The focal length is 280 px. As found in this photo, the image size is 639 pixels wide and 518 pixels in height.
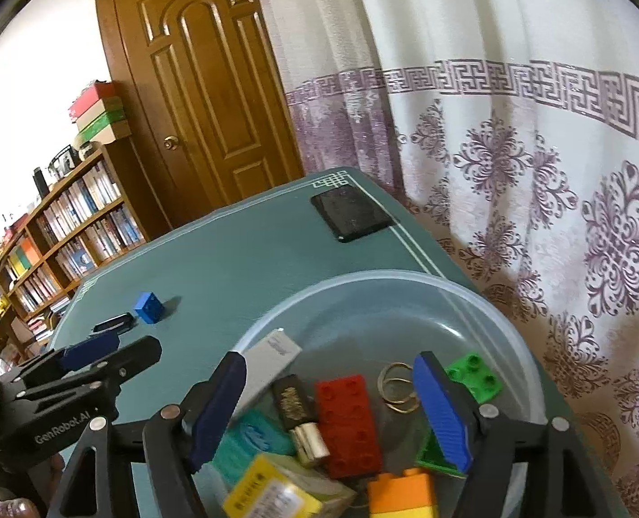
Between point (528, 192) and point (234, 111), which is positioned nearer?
point (528, 192)

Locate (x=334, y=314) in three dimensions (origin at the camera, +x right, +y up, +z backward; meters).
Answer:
(0.013, -0.047, -0.235)

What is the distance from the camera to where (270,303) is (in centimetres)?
29.4

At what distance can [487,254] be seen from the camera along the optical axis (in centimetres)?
39.9

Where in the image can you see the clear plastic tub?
(465, 313)

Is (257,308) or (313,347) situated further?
(257,308)

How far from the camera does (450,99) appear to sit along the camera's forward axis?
11.26 inches

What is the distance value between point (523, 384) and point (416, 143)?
1.571 feet

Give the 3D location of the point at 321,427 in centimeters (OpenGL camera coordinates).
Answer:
(0.1, -9.8, -14.0)

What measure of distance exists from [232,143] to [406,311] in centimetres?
123.4

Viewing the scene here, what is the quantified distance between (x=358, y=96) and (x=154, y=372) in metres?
0.548

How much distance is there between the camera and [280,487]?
94 mm

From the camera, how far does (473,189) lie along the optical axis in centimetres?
34.1

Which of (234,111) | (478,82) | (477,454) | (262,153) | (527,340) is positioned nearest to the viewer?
(477,454)

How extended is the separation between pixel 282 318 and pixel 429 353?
0.477ft

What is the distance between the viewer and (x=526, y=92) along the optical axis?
0.233 m

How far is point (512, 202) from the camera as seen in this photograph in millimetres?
352

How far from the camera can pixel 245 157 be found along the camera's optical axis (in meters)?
1.235
